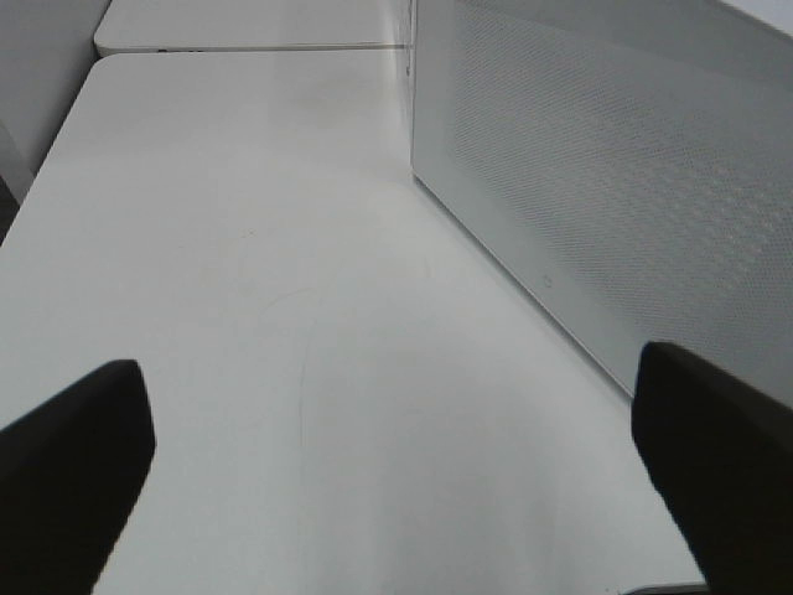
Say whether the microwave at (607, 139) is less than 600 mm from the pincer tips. Yes.
